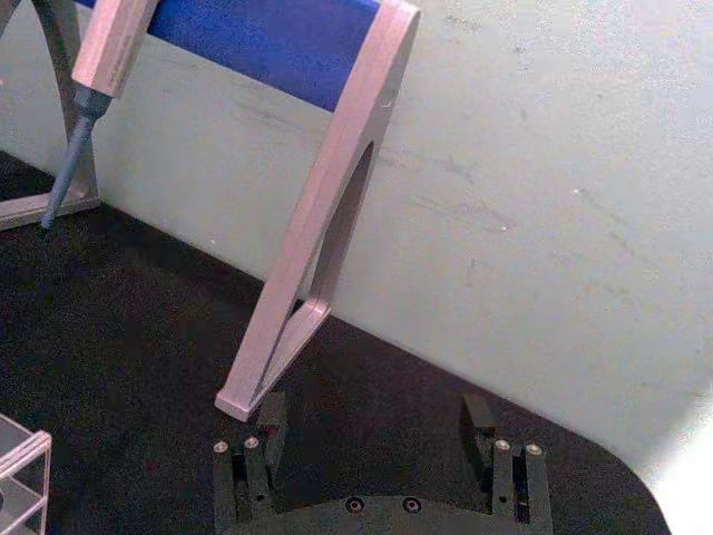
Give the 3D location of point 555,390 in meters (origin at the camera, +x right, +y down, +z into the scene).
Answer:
(0.191, 0.117, 0.415)

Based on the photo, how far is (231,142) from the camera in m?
0.429

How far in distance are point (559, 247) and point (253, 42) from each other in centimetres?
28.8

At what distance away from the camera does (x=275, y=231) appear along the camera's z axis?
0.448 metres

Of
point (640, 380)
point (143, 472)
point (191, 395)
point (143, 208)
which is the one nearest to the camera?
point (143, 472)

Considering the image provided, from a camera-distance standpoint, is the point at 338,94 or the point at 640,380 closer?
the point at 338,94

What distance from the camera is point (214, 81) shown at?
0.414 meters

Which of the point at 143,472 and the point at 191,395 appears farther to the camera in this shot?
the point at 191,395

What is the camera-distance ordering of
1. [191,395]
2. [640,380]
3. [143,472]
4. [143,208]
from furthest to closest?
[143,208], [640,380], [191,395], [143,472]

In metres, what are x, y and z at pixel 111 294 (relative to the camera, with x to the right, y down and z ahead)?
(-0.200, 0.022, 0.360)

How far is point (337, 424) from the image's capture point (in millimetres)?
323

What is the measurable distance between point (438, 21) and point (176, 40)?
0.199 m

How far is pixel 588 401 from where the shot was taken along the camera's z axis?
409 mm

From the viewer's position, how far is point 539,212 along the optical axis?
36.9 cm

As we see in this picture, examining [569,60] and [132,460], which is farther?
[569,60]

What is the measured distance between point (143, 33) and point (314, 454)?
293mm

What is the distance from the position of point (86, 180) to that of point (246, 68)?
276 mm

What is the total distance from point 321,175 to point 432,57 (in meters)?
0.170

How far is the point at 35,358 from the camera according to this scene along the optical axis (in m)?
0.283

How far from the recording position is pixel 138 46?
27.3cm

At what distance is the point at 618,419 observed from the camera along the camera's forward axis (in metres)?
0.407

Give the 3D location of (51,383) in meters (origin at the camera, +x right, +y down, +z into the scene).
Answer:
(-0.189, 0.073, 0.271)

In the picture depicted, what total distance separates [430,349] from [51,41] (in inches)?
16.87
